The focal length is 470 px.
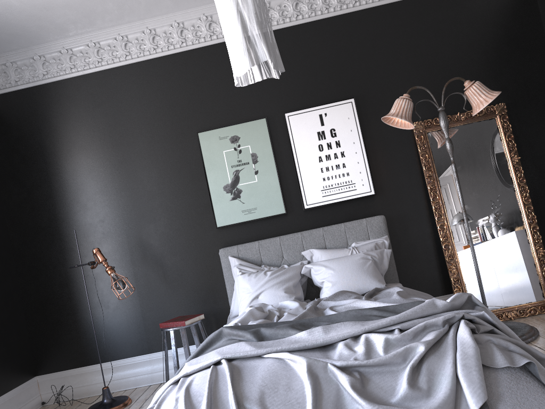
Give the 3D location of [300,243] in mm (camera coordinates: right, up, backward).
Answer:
(293, -306, -4947)

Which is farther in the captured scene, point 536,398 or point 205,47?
point 205,47

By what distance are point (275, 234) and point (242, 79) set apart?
3639 millimetres

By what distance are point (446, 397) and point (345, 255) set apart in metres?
2.54

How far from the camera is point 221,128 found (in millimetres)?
5145

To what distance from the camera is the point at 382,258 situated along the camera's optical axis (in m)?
4.55

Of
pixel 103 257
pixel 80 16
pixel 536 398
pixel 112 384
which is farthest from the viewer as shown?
pixel 112 384

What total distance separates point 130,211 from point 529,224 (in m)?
4.23

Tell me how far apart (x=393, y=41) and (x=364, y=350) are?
3750 millimetres

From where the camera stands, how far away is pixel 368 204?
16.7 ft

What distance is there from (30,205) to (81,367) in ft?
6.21

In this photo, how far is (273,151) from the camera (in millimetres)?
5097

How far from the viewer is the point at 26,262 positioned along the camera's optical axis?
5293 mm

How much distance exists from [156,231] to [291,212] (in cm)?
151

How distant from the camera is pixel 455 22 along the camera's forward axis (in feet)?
16.6

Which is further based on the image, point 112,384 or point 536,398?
point 112,384

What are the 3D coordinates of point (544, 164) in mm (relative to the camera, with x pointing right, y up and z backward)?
(2870, 517, -4974)

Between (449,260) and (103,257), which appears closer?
(103,257)

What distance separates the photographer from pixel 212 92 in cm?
521

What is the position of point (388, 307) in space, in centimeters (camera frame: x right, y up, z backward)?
(75, -60, -306)

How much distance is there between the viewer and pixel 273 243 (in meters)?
4.97

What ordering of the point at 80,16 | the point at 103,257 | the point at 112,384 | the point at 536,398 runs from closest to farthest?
the point at 536,398 < the point at 103,257 < the point at 80,16 < the point at 112,384

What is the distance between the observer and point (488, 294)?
4.79 m
